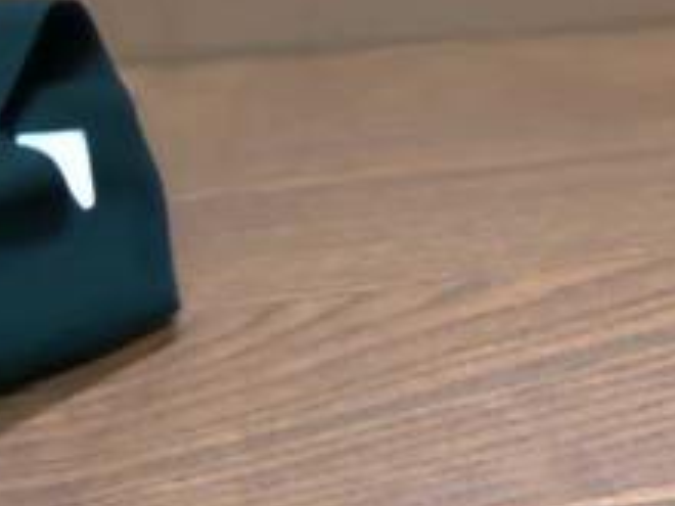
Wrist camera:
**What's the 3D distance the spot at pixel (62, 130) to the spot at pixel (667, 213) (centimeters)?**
26 cm

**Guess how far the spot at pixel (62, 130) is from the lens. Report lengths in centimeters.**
38 cm

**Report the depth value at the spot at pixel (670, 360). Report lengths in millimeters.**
363 mm

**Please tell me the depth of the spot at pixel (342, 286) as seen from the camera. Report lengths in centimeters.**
41 cm

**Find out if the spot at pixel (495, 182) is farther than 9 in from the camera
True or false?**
true

